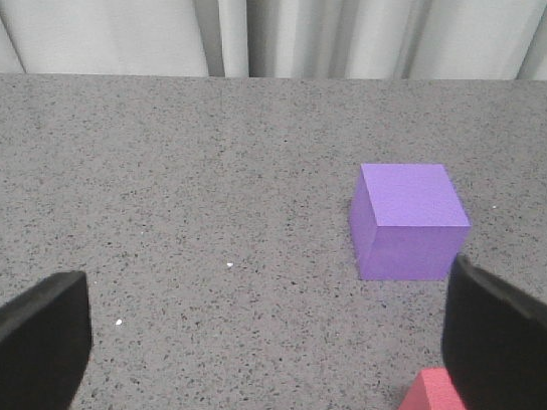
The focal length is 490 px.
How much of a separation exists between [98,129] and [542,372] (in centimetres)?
45.4

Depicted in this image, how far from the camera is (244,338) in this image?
32.4 centimetres

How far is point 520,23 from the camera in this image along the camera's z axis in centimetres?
51.9

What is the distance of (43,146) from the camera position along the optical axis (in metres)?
0.45

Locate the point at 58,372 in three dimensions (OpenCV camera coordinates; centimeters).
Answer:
(-3.9, 3.0, 9.0)

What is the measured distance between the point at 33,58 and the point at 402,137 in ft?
1.30

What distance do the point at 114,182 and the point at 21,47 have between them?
221mm

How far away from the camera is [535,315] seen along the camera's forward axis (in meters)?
0.08

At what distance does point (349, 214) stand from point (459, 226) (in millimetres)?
97

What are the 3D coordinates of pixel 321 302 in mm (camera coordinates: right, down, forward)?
(33, 68, 345)

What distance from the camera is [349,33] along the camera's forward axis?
0.55 m

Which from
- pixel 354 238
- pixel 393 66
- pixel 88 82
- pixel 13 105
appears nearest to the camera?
pixel 354 238

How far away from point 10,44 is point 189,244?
0.32 meters

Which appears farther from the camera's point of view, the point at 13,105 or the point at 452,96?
the point at 452,96

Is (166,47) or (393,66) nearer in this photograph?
(166,47)

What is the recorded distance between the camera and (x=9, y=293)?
0.34 meters

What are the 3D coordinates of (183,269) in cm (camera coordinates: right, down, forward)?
(-6.6, 4.7, 36.0)

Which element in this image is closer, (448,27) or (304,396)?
(304,396)

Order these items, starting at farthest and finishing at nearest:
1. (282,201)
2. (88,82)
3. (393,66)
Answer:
(393,66)
(88,82)
(282,201)

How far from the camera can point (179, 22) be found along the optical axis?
1.644 ft

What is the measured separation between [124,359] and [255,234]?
0.430 feet

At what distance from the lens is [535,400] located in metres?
0.08

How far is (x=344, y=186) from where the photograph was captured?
1.408 feet
